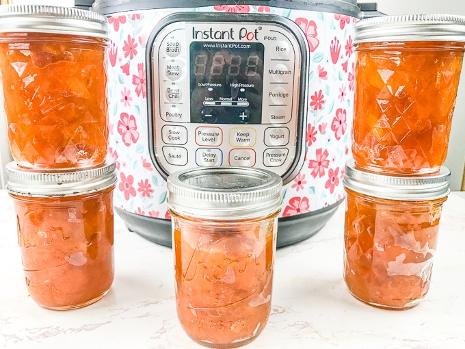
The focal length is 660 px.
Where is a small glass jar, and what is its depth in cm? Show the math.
Pixel: (224, 250)
Edge pixels: (223, 346), (224, 167)
Apparent span = sqrt((224 - 223)^2 + (346 - 167)^2) = 179 px
Real span: about 12.6 cm
Depth = focal length * real span / apparent span = 660 * 12.6 / 179 = 46.5 cm
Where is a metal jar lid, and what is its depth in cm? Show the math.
Pixel: (223, 192)
Edge pixels: (167, 192), (280, 192)
Apparent span = 280 - 167 = 113 px
Real span: about 7.9 cm
Depth = focal length * real span / apparent span = 660 * 7.9 / 113 = 46.1 cm
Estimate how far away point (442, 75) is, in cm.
47.9
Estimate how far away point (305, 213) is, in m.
0.588
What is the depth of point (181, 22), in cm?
52.6
